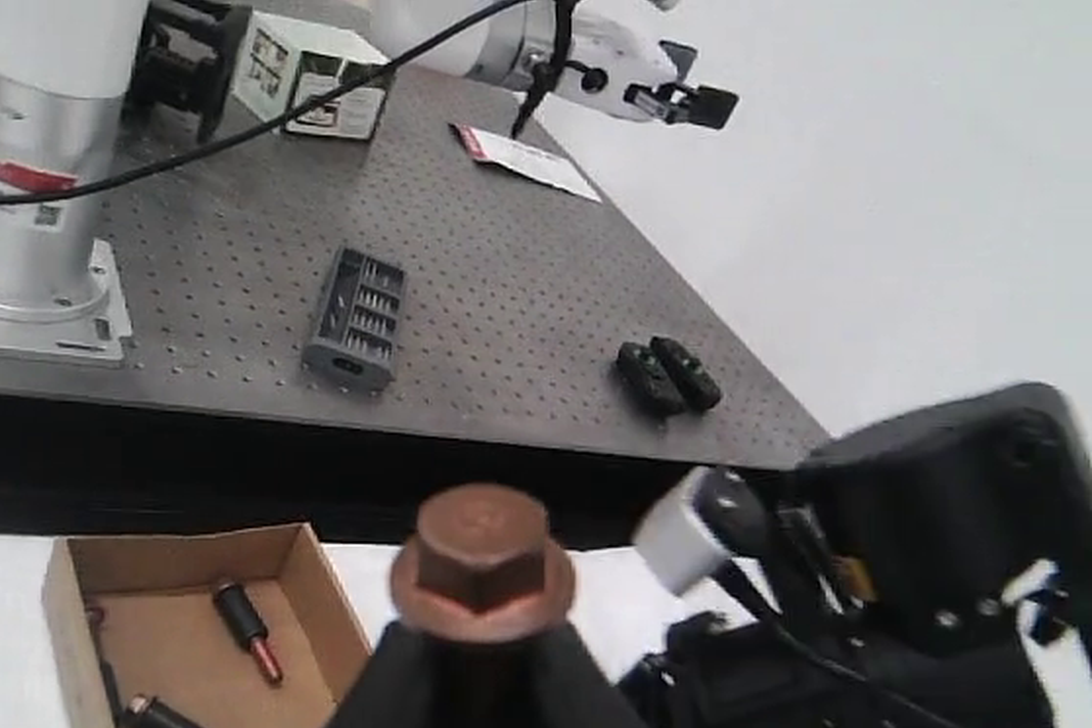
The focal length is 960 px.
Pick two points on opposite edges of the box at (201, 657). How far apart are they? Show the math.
True size ≈ 15.3 cm
Edges: (63, 691), (356, 621)
Apparent size = √((356 − 63)² + (691 − 621)²) = 301 px
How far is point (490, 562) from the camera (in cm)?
9.0
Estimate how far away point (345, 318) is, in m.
0.757
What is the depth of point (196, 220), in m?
0.825
